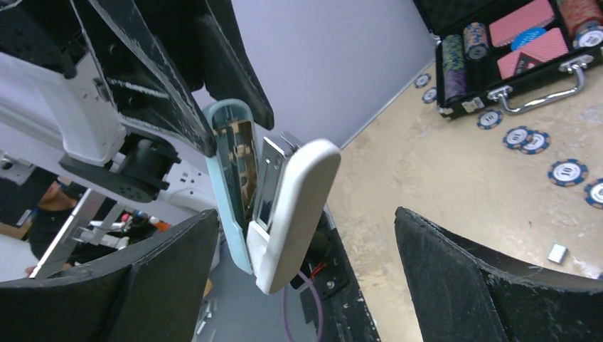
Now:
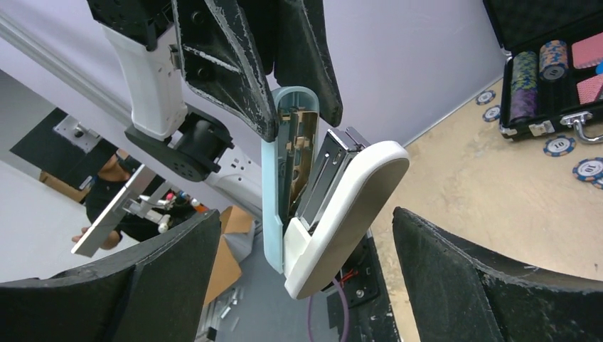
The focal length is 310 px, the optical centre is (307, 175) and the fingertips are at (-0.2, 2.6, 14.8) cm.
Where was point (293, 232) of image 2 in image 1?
[253, 234]
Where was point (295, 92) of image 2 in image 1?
[227, 106]
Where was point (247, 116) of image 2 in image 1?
[185, 137]
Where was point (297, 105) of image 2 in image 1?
[231, 116]
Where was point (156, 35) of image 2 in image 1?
[73, 63]
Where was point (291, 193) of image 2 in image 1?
[243, 199]
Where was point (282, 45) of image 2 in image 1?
[205, 61]
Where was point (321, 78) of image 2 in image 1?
[248, 88]
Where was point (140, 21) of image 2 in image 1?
[51, 50]
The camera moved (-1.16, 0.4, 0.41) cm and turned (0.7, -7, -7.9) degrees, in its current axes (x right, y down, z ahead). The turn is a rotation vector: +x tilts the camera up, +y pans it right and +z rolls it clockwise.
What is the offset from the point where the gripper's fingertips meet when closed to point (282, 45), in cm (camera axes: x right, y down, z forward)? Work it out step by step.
Match in image 1: (205, 61)
Lens distortion: small
Corrected for the turn = (205, 61) rotated by (-0.7, 7, 7.9) degrees = (261, 59)
Shift in x = 261 - 282 = -21 px
Pixels from centre = 261 - 307 = -46 px
Depth = (focal length · move right - pixels from centre · move ahead) / shift = (310 · (-1.16) - (-46) · 0.41) / (-21) = (-359.6 - (-18.86)) / (-21) = -340.74 / (-21) = 16.2 cm
Right of the camera = (x - centre x) · depth / focal length = (282 - 307) · 16.2 / 310 = -1.3 cm
Down from the camera = (y - centre y) · depth / focal length = (45 - 175) · 16.2 / 310 = -6.8 cm
From the fingertips = (right, down, depth) - fingertips = (-1.3, -6.8, 16.2) - (-0.2, 2.6, 14.8) = (-1.1, -9.4, 1.4) cm
Between the fingers? no
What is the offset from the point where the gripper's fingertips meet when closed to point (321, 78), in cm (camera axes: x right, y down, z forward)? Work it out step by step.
Match in image 1: (248, 88)
Lens distortion: small
Corrected for the turn = (248, 88) rotated by (-0.7, 7, 7.9) degrees = (299, 89)
Shift in x = 299 - 321 = -22 px
Pixels from centre = 299 - 307 = -8 px
Depth = (focal length · move right - pixels from centre · move ahead) / shift = (310 · (-1.16) - (-8) · 0.41) / (-22) = (-359.6 - (-3.28)) / (-22) = -356.32 / (-22) = 16.2 cm
Right of the camera = (x - centre x) · depth / focal length = (321 - 307) · 16.2 / 310 = 0.7 cm
Down from the camera = (y - centre y) · depth / focal length = (78 - 175) · 16.2 / 310 = -5.1 cm
From the fingertips = (right, down, depth) - fingertips = (0.7, -5.1, 16.2) - (-0.2, 2.6, 14.8) = (0.9, -7.7, 1.4) cm
Between the fingers? no
